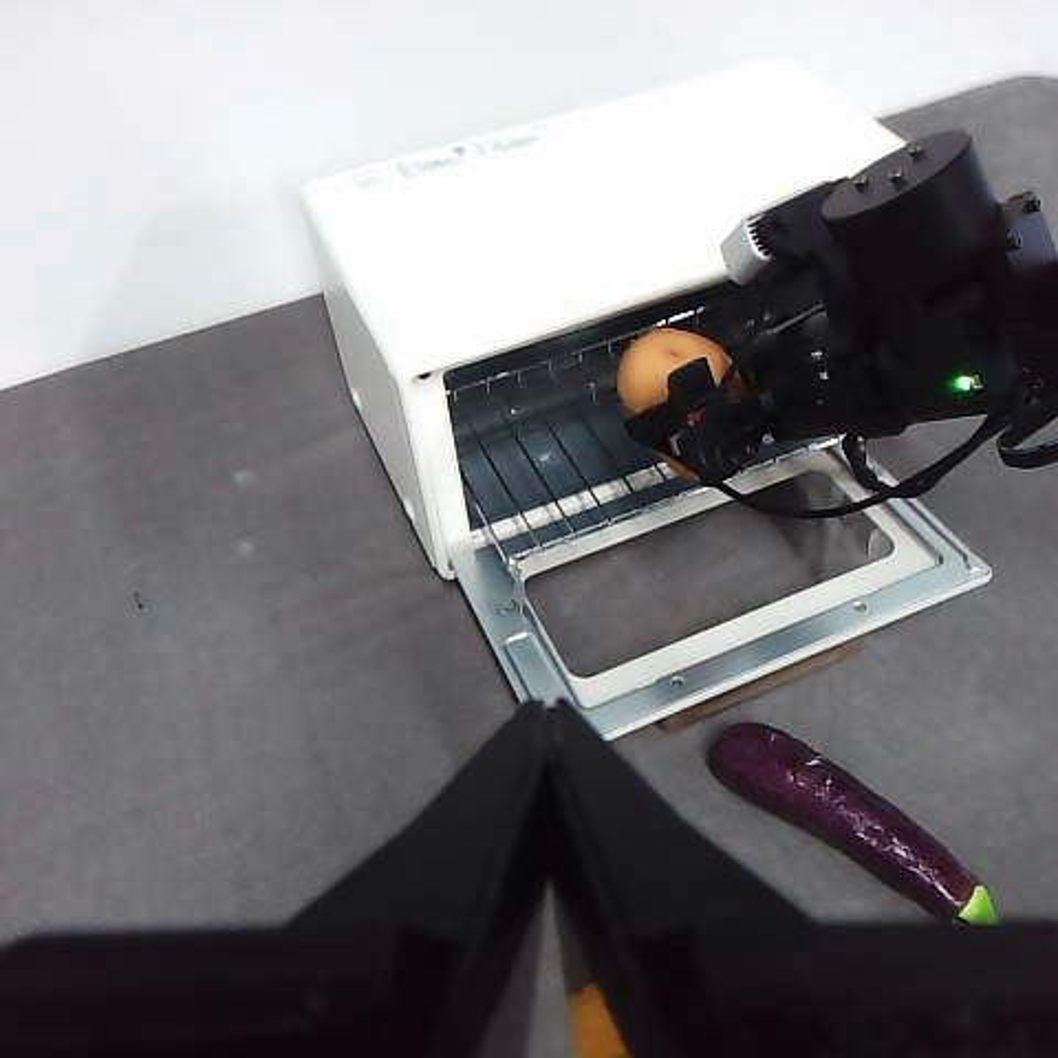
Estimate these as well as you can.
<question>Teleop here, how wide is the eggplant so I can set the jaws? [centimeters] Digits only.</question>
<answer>4</answer>
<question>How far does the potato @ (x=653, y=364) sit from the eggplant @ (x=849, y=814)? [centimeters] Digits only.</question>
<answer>26</answer>
